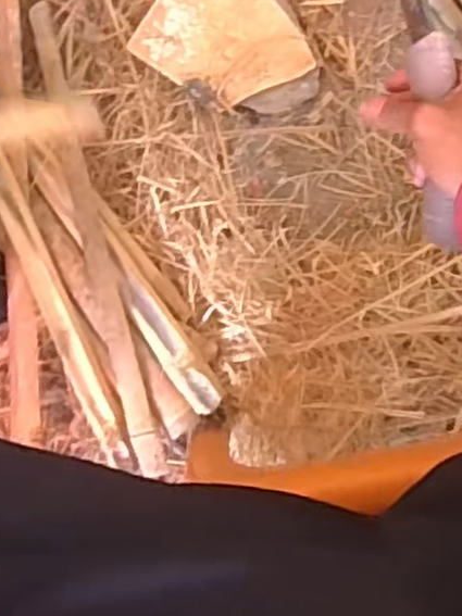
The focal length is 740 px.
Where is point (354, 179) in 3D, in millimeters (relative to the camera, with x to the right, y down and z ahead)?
(116, -121, 681)

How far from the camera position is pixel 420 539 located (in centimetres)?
42.9

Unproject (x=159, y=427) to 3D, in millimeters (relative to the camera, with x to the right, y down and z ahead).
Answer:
(-60, 94, 663)

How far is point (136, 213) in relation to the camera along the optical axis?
2.268 feet

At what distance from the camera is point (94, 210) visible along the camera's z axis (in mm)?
665

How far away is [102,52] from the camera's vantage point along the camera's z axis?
679 mm

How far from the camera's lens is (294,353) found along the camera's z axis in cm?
64.9

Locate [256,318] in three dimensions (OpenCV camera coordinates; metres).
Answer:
(0.022, 0.005, 0.662)

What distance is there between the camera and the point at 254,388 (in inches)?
25.73

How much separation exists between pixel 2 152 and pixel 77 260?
4.68 inches

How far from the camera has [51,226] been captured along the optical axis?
0.677 m

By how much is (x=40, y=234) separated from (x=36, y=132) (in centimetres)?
23.6

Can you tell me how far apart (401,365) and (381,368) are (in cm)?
2.5

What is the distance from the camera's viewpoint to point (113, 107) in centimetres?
69.3

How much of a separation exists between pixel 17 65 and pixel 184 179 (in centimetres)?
19.0

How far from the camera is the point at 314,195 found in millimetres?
689

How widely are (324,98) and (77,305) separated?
0.291 meters
